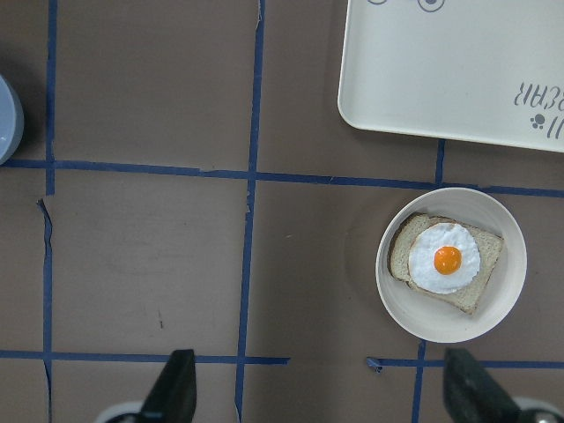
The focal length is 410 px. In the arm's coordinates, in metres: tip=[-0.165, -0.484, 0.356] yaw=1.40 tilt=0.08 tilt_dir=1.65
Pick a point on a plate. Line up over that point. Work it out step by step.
Plate: pixel (427, 317)
Where the gripper would land: (271, 234)
Offset right in the picture ≈ 0.204 m
Offset up in the picture ≈ -0.114 m
Picture right, in the arm's axes = (cos(yaw), sin(yaw)) = (cos(1.40), sin(1.40)) = (0.170, 0.985)
Picture up, in the arm's axes = (-sin(yaw), cos(yaw)) = (-0.985, 0.170)
Move = offset right · picture right + offset up · picture up = 0.204 · (0.170, 0.985) + (-0.114) · (-0.985, 0.170) = (0.147, 0.182) m
New position = tip + move = (-0.165, -0.484) + (0.147, 0.182) = (-0.018, -0.302) m
Distance to move = √(0.147² + 0.182²) = 0.234 m
Lined up before moving (within 0.02 m)? 0.234 ≥ 0.02, so no
